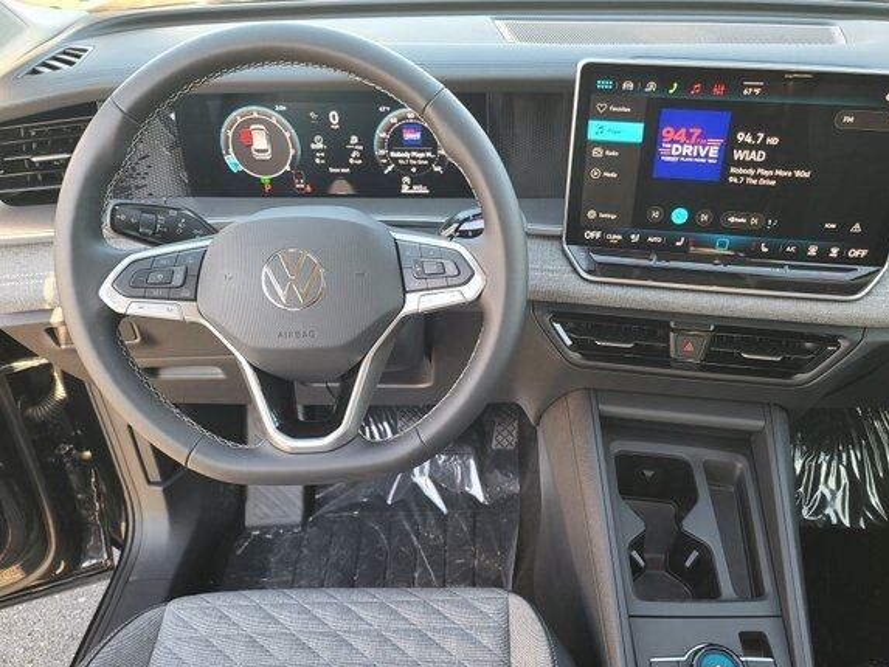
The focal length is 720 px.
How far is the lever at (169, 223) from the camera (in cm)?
62.2
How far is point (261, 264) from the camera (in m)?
0.551
